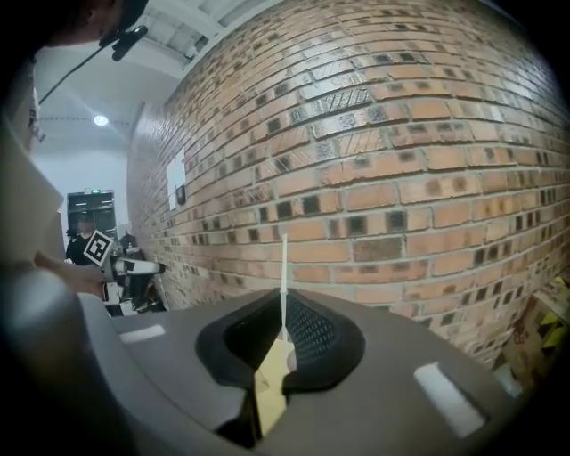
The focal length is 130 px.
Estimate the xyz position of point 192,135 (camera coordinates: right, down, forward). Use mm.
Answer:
(-468, -449, 519)

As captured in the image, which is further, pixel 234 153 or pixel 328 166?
pixel 234 153

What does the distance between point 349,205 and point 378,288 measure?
219mm

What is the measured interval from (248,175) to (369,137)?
0.345 m

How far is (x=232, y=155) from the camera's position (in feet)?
1.366

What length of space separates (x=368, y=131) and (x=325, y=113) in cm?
11.4

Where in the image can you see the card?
(283, 266)

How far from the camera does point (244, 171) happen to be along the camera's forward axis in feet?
1.319

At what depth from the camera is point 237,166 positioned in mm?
412

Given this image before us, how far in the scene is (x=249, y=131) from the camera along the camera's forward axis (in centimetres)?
37.1

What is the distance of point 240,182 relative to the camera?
0.416 metres

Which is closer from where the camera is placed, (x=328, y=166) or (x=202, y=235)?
(x=328, y=166)

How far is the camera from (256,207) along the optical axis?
1.311 ft

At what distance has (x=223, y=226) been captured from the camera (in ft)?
1.587

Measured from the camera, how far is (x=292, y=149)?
324 millimetres

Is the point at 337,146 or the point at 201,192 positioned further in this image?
the point at 201,192

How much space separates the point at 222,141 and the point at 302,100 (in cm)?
32.0

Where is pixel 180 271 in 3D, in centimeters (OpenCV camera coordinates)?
(-76.1, 33.0, 79.3)
